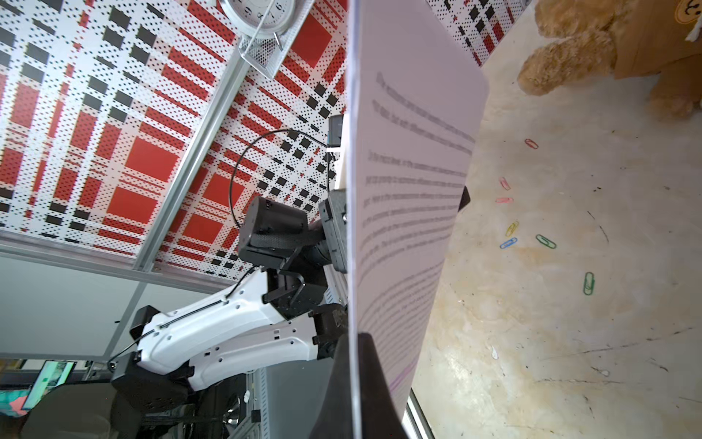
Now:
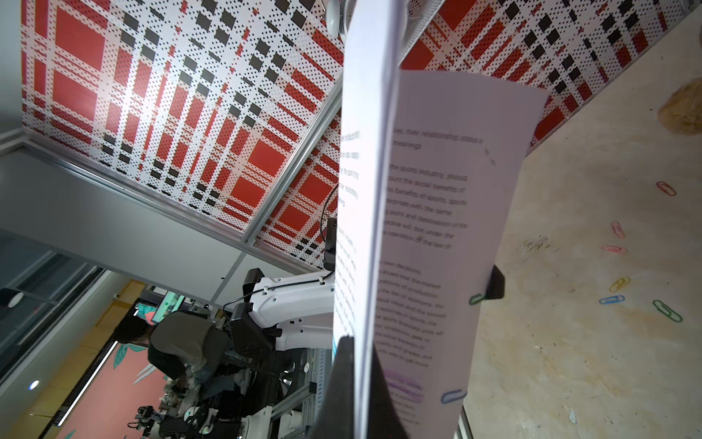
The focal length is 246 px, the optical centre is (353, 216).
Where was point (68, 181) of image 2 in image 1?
out of view
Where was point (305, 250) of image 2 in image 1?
[224, 264]
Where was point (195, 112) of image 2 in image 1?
[25, 105]
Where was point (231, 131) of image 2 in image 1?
[92, 129]
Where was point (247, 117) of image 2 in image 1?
[113, 110]
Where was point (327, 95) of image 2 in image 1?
[219, 79]
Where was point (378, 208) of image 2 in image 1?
moved
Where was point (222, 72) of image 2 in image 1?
[61, 49]
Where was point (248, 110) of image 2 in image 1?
[113, 100]
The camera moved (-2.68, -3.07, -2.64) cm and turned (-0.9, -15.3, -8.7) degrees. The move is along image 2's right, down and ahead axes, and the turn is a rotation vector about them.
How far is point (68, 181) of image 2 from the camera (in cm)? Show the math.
In image 1: out of view, so can't triangulate
Depth ≈ 61.8 cm
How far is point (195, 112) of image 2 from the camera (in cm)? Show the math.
In image 1: (25, 105)
Lens distortion: small, but non-square pixels can throw off triangulation
Depth ≈ 54.1 cm
